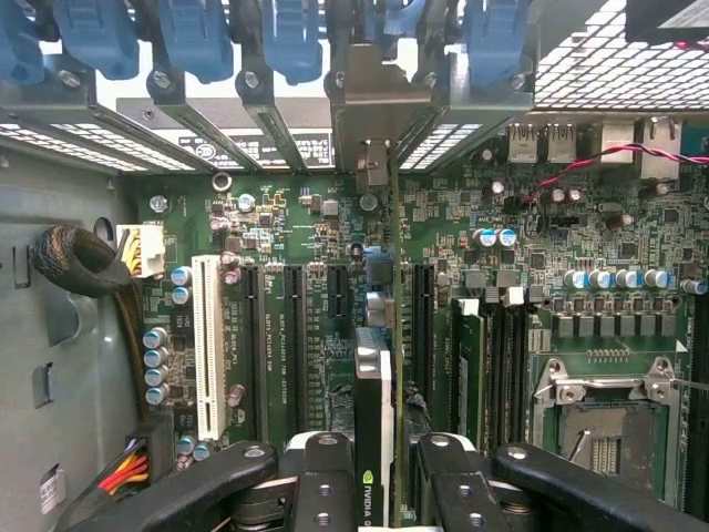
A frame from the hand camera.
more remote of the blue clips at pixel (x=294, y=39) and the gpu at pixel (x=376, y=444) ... gpu
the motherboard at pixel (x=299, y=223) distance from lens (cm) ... 20.9
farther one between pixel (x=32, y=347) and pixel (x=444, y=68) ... pixel (x=32, y=347)
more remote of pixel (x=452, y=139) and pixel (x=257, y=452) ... pixel (x=452, y=139)
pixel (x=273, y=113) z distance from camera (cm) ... 10.8
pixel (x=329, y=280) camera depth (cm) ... 20.8
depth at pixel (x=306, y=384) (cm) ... 21.4
